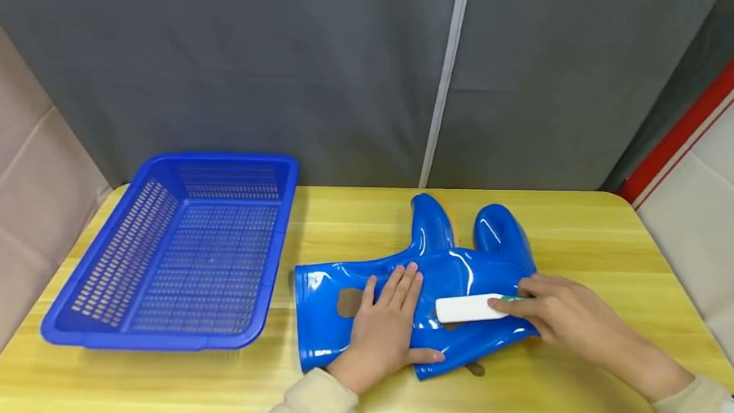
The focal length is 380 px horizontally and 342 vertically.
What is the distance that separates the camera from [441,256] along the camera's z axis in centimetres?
58.2

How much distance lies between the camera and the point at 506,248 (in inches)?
23.28

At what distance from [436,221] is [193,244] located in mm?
411

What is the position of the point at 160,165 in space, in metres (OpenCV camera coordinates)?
(-0.354, -0.079, 0.648)

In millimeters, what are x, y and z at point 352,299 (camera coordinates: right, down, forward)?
(-21, 151, 577)

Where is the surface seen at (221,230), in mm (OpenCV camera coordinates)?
(-255, 46, 673)

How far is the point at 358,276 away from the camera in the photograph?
23.41 inches

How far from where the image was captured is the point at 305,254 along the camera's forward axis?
642 millimetres

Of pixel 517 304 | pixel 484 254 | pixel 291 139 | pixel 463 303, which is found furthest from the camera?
pixel 291 139

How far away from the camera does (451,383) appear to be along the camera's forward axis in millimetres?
523

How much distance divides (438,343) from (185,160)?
0.52 metres

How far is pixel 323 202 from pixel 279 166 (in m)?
0.11

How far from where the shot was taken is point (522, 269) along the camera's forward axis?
56.3cm

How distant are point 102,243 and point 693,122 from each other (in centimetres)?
92.1

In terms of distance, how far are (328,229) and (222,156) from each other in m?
0.23

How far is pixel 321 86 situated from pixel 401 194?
28.2 cm

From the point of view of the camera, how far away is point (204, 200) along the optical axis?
71.4 centimetres

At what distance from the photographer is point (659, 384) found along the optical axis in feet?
1.21

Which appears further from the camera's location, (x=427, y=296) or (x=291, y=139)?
(x=291, y=139)

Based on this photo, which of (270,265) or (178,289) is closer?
(270,265)

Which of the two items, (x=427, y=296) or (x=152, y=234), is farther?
(x=152, y=234)

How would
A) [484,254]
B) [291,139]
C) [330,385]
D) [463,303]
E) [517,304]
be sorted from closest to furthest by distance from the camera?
[330,385] → [517,304] → [463,303] → [484,254] → [291,139]

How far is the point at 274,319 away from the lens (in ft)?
1.88
